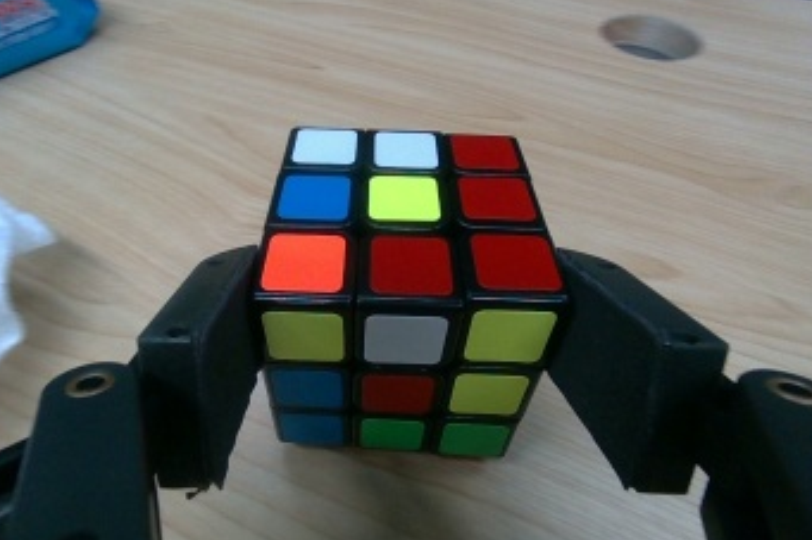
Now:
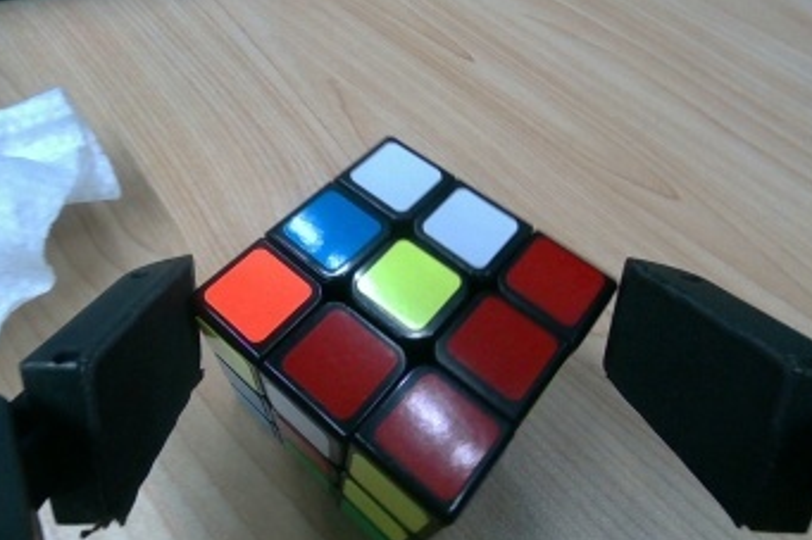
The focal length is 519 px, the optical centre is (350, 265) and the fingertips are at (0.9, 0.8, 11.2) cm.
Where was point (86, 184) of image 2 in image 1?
[21, 234]
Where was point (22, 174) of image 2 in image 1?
out of view
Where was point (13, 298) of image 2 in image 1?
out of view
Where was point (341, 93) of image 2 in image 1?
[223, 124]
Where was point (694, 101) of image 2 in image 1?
[501, 49]
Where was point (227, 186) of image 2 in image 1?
[153, 227]
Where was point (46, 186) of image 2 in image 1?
out of view
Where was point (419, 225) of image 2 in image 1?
[373, 165]
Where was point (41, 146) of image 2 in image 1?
out of view
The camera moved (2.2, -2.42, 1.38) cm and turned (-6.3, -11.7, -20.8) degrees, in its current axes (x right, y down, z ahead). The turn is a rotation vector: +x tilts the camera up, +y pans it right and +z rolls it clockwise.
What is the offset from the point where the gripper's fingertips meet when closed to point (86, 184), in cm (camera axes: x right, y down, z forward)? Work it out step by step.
Same point in image 1: (21, 234)
Lens distortion: small
Corrected for the turn = (21, 234) rotated by (6.3, 11.7, 20.8) degrees = (185, 94)
Shift in x = 185 - 86 = 99 px
Pixels from centre = 185 - 350 = -165 px
Depth = (focal length * move right - pixels from centre * move ahead) / shift = (519 * 2.2 - (-165) * 1.38) / 99 = (1141.8 - (-227.7)) / 99 = 1369.5 / 99 = 13.8 cm
Right of the camera = (x - centre x) * depth / focal length = (86 - 350) * 13.8 / 519 = -7.0 cm
Down from the camera = (y - centre y) * depth / focal length = (184 - 265) * 13.8 / 519 = -2.2 cm
From the fingertips = (right, down, depth) - fingertips = (-7.0, -2.2, 13.8) - (0.9, 0.8, 11.2) = (-7.9, -3.0, 2.6) cm
Would closing now pinch that exact spot? no
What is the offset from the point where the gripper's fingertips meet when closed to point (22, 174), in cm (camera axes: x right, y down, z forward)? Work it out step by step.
Same point in image 1: out of view, so can't triangulate
Estimated depth ≈ 12.4 cm
Right of the camera = (x - centre x) * depth / focal length = (22 - 350) * 12.4 / 519 = -7.8 cm
Down from the camera = (y - centre y) * depth / focal length = (174 - 265) * 12.4 / 519 = -2.2 cm
From the fingertips = (right, down, depth) - fingertips = (-7.8, -2.2, 12.4) - (0.9, 0.8, 11.2) = (-8.7, -3.0, 1.2) cm
Would closing now pinch that exact spot? no
